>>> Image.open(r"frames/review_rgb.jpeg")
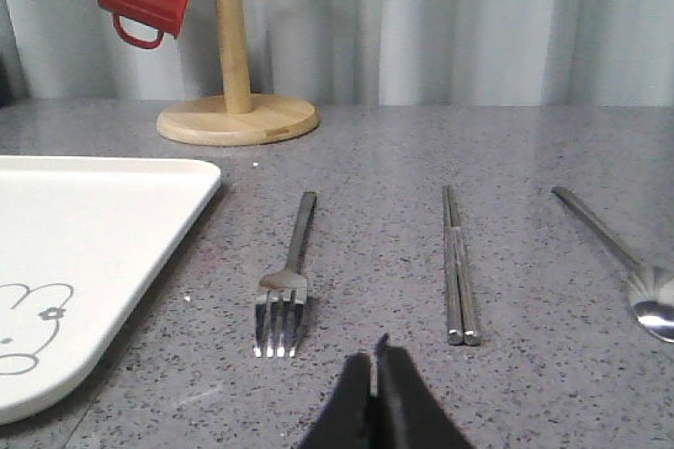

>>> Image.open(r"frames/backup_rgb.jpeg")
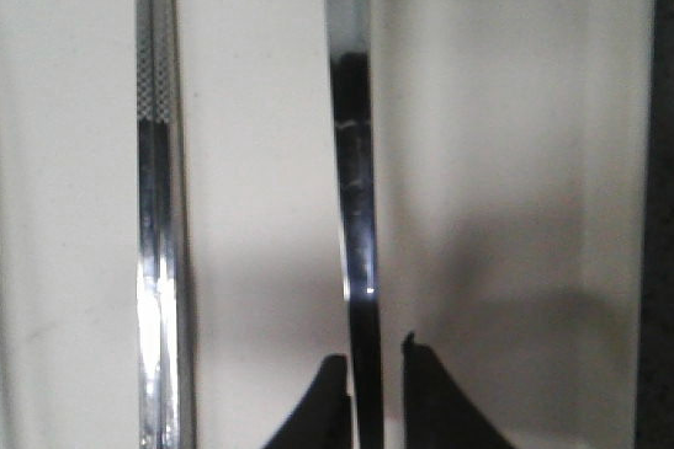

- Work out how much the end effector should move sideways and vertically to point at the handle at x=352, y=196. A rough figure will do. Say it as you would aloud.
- Left: one centimetre; up: four centimetres
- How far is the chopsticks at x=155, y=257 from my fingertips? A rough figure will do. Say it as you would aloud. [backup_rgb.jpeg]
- Six centimetres
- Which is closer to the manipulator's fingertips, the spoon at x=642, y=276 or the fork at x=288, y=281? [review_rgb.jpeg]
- The fork
